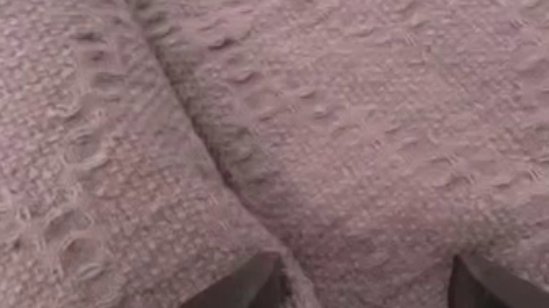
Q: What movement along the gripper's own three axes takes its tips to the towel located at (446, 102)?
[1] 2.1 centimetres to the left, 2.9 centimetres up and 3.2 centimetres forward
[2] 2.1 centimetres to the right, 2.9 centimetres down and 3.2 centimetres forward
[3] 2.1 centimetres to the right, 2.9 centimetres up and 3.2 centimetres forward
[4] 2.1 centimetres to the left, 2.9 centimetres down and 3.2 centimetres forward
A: [3]
